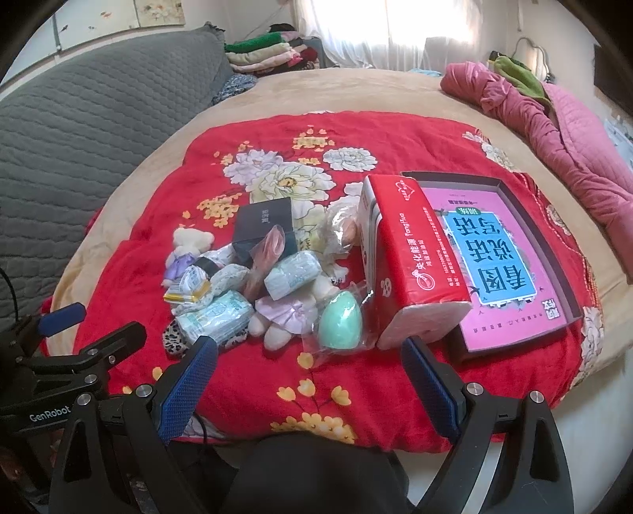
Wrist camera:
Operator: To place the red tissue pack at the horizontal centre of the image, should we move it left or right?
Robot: left
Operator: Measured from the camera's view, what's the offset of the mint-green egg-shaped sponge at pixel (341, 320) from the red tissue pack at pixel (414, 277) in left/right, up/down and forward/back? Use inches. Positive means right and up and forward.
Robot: [-2.2, -1.6, +1.3]
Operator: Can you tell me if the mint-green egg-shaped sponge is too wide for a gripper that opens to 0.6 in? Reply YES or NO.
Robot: YES
